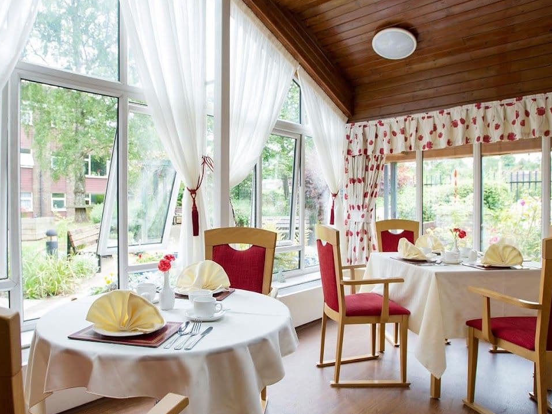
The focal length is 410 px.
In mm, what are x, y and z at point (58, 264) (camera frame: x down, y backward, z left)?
(379, -2629, 1439)

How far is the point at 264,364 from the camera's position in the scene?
56.6 inches

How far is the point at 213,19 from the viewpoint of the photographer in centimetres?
371

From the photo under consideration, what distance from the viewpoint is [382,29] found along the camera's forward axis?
421 centimetres

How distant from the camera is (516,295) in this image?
2.77 metres

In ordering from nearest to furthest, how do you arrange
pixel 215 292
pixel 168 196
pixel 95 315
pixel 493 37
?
pixel 95 315 → pixel 215 292 → pixel 168 196 → pixel 493 37

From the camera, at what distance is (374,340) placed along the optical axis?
3325mm

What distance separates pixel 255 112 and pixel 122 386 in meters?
3.00

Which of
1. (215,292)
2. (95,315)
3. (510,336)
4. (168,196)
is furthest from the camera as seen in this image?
(168,196)

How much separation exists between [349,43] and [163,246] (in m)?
2.98

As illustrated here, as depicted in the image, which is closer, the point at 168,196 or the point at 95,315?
the point at 95,315

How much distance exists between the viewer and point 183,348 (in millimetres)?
1294

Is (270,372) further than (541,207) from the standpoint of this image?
No

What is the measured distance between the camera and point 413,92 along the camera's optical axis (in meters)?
4.79

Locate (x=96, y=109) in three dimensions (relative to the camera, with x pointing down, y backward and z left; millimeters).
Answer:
(-679, -2827, 1252)

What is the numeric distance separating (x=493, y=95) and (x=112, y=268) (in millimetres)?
3922

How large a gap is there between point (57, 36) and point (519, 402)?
373cm

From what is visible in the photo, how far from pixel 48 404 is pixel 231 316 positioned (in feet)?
4.55

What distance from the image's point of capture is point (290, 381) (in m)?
2.85

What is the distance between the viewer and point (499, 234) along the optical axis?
14.3ft

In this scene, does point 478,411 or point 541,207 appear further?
point 541,207

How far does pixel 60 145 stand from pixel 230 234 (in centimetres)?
126

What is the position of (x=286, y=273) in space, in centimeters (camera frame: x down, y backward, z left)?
(74, -457, -10)
